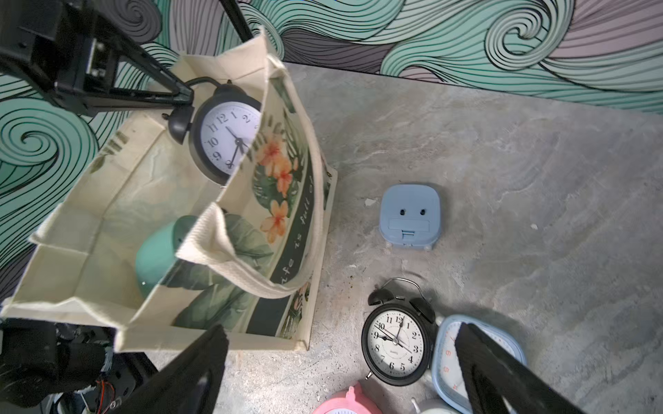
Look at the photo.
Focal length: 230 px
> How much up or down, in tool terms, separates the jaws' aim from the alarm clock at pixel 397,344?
18.1 cm down
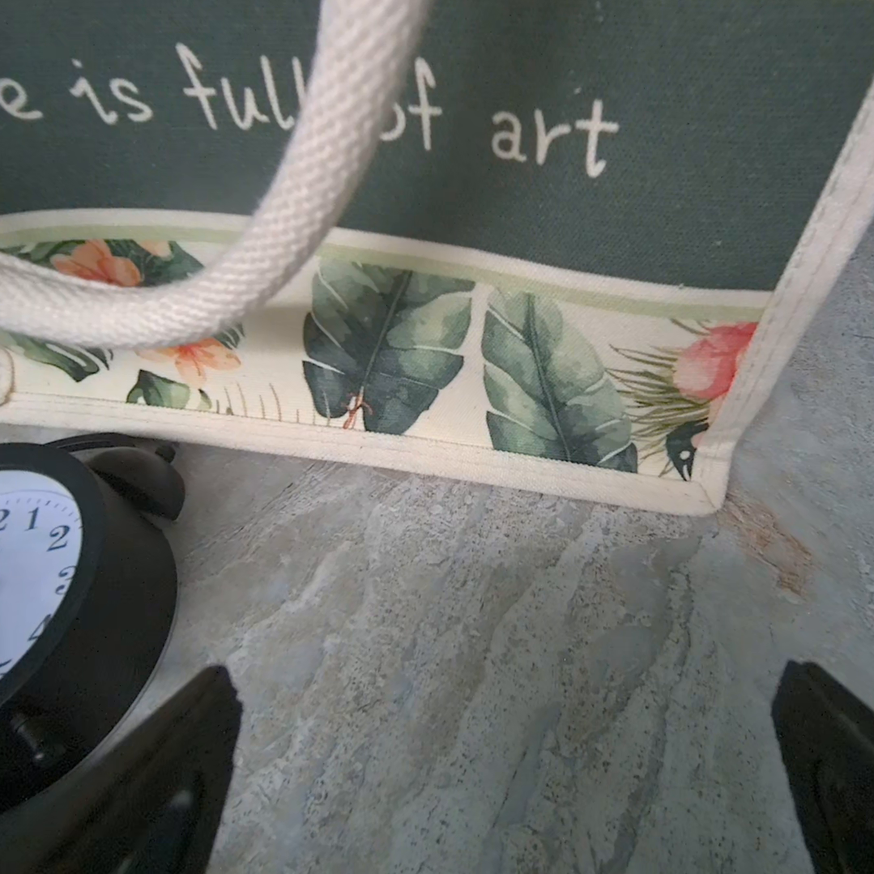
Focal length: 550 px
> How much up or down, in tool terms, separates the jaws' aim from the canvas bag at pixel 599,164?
7.4 cm up
